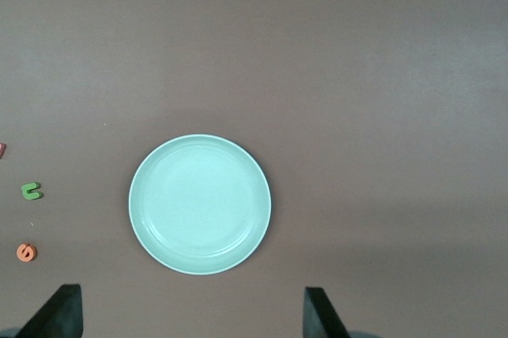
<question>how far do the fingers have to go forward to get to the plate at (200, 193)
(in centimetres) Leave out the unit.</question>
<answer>37.7</answer>
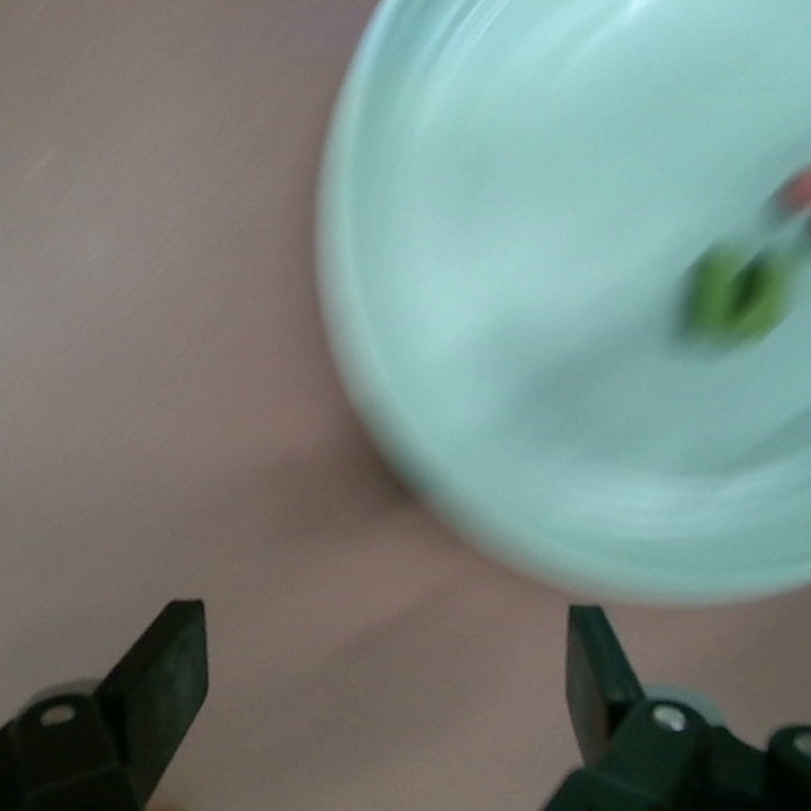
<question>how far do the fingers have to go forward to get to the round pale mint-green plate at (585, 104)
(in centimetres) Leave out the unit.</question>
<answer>3.4</answer>
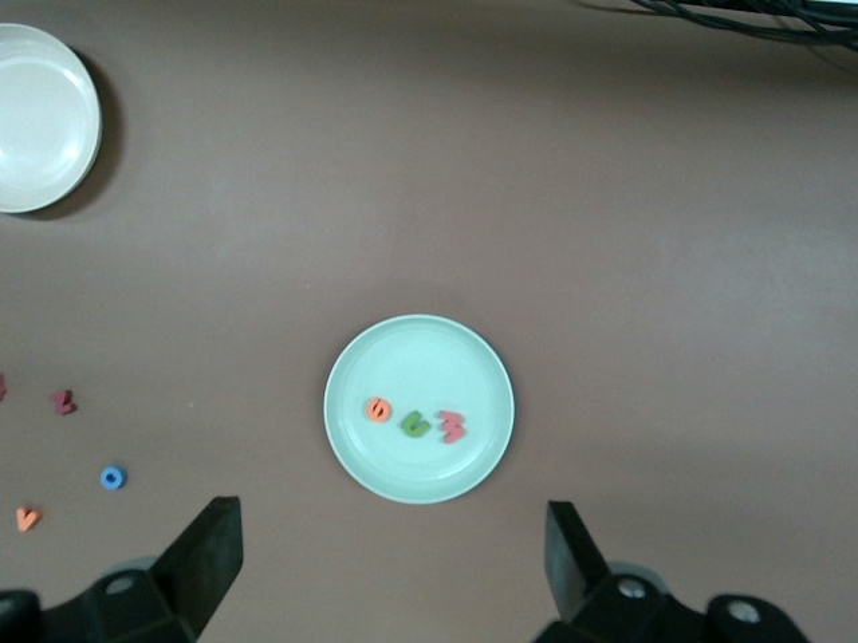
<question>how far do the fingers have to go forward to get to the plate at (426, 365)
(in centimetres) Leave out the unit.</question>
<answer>39.1</answer>
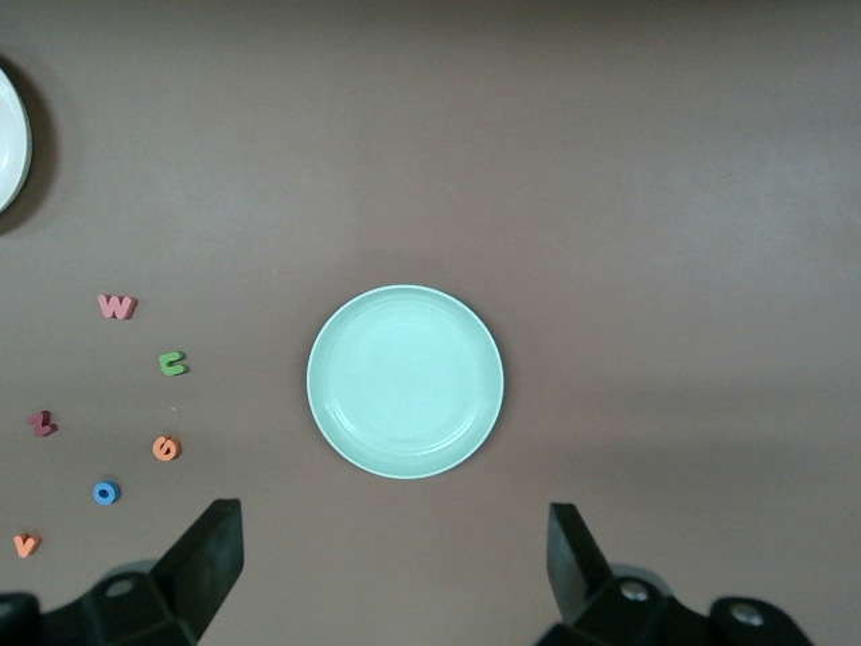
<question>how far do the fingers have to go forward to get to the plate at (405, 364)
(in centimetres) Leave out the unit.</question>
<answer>37.8</answer>
